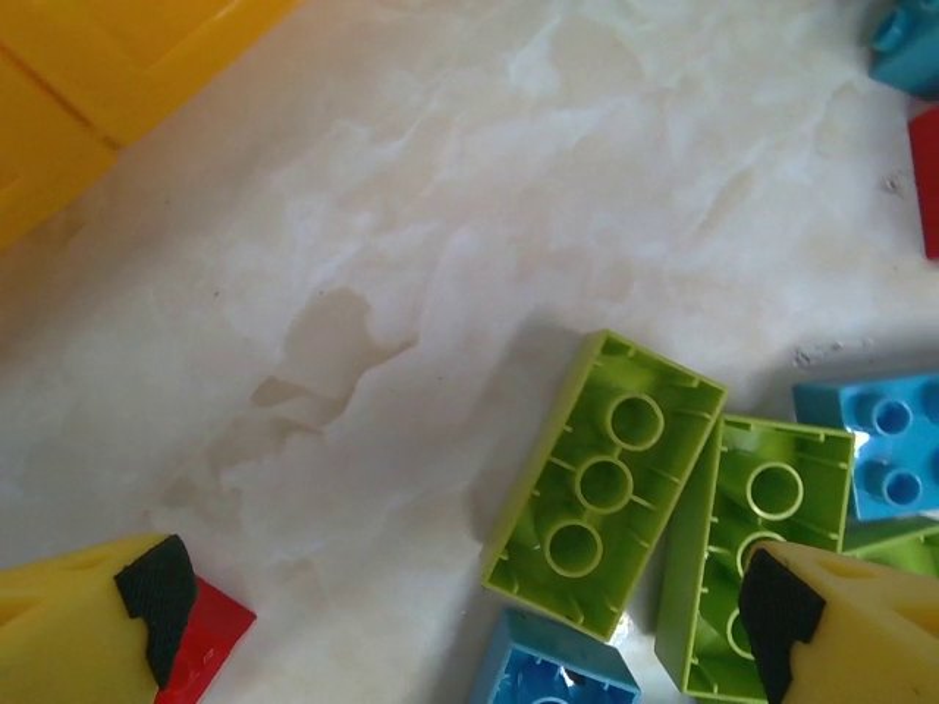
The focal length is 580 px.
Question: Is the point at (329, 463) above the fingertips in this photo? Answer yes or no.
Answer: yes

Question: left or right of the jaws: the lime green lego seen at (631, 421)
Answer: right

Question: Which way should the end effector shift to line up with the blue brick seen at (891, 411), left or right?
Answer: right

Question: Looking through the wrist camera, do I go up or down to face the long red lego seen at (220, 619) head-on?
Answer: down

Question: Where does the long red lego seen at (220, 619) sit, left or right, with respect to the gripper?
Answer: left

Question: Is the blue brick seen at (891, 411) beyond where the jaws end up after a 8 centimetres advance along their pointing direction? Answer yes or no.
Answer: no

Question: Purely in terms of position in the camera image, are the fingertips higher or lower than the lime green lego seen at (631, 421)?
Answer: lower

